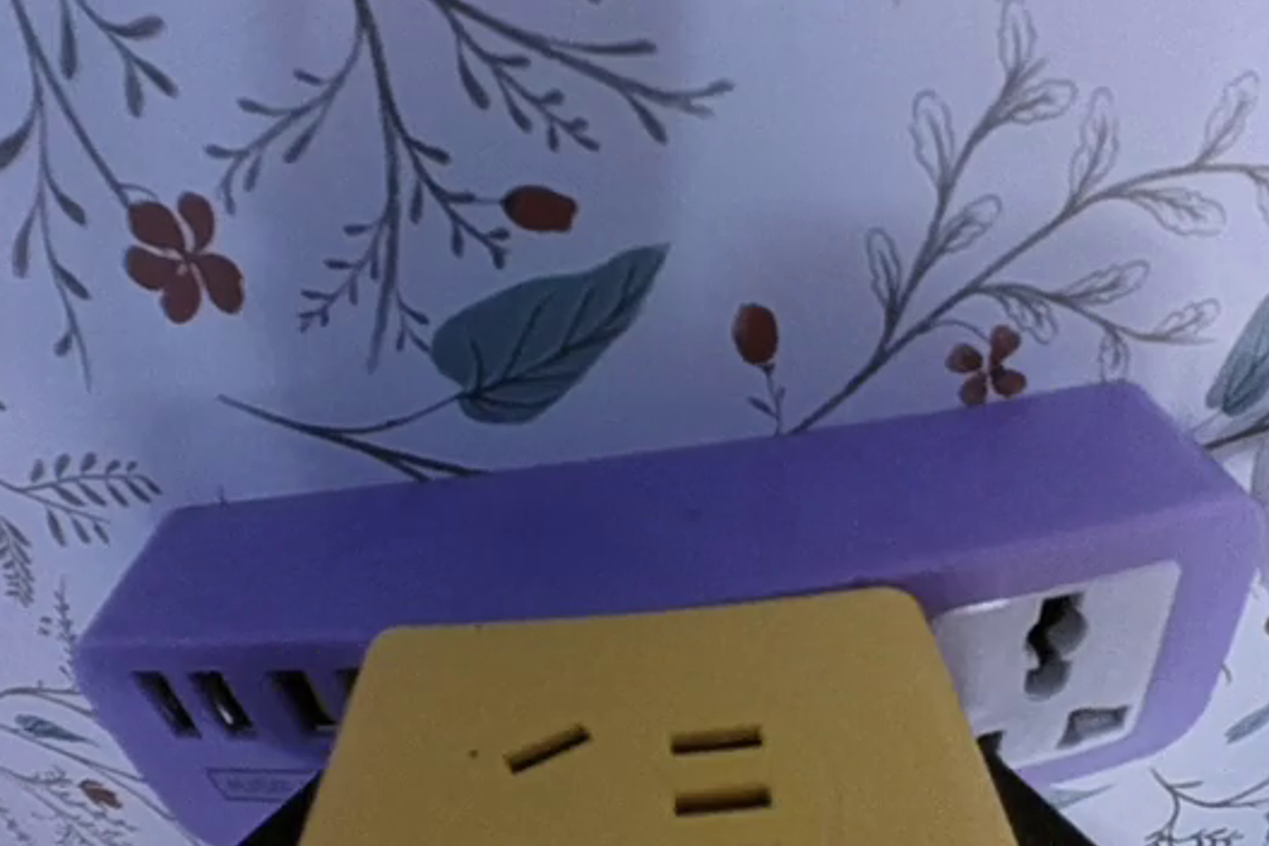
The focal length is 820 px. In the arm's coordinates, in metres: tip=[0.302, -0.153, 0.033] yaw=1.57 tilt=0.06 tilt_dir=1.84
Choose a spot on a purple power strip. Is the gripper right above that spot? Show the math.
Purple power strip: pixel (219, 654)
Going straight down, the gripper lands at: (649, 630)
Gap right in the image ≈ -0.053 m
Gap up in the image ≈ 0.020 m (as if seen from straight overhead; perspective puts the point's pixel below the landing spot)
Image right, in the arm's axes = (cos(yaw), sin(yaw)) = (cos(1.57), sin(1.57)) = (0.001, 1.000)
Image up, in the arm's axes = (-sin(yaw), cos(yaw)) = (-1.000, 0.001)
Move = gap right · image right + gap up · image up = -0.053 · (0.001, 1.000) + 0.020 · (-1.000, 0.001) = (-0.020, -0.053) m
Goal = tip + move = (0.302, -0.153) + (-0.020, -0.053) = (0.282, -0.206) m
Distance to move = √((-0.020)² + (-0.053)²) = 0.057 m
Lined up (within 0.02 m)? 0.057 ≥ 0.02, so no
